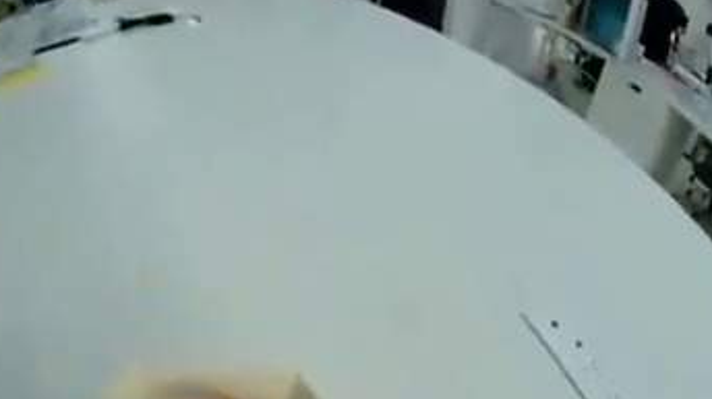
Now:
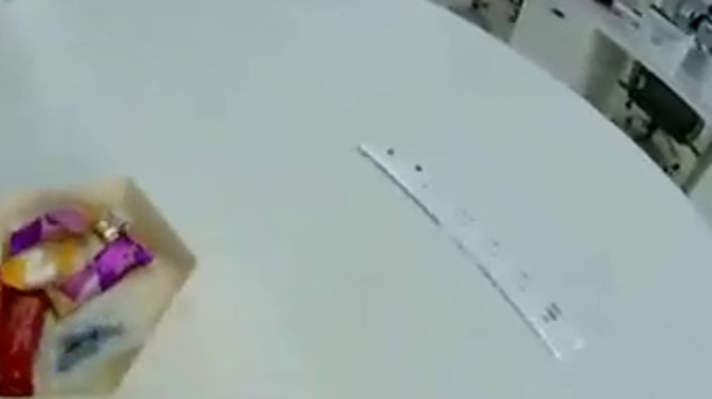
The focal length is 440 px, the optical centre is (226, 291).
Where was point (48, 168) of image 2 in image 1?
[170, 317]
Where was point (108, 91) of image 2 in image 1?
[233, 204]
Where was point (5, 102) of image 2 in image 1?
[98, 195]
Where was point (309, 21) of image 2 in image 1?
[440, 119]
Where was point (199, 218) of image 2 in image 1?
out of view
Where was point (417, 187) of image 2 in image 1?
[578, 370]
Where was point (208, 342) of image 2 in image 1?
out of view
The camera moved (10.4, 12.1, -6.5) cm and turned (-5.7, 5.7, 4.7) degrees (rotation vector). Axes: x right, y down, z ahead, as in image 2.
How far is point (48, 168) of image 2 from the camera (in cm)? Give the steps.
Same point in image 1: (170, 317)
Lens distortion: too large to triangulate
Depth by eye ~ 42.2 cm
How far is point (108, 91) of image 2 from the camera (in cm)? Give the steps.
Same point in image 1: (233, 204)
Lens distortion: too large to triangulate
Depth by eye ~ 50.7 cm
